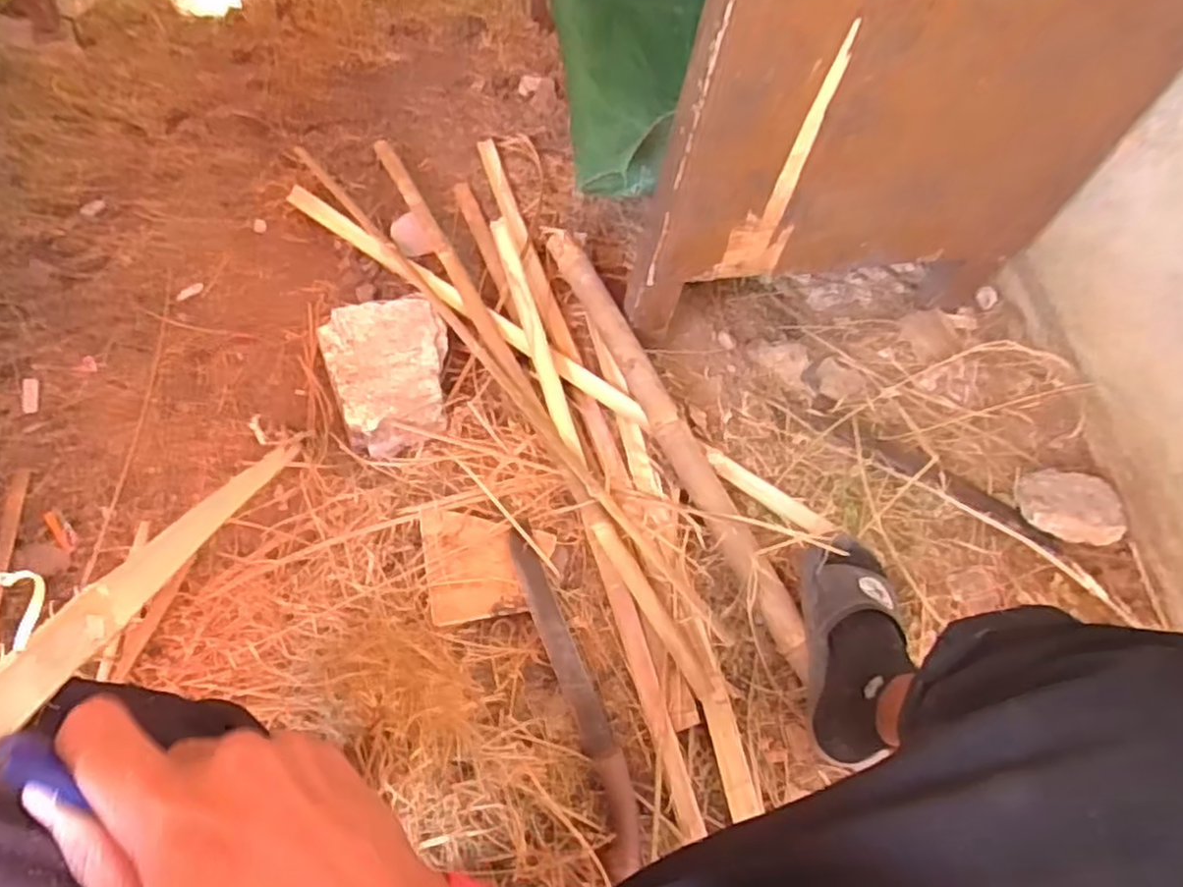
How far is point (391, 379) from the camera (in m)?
0.903
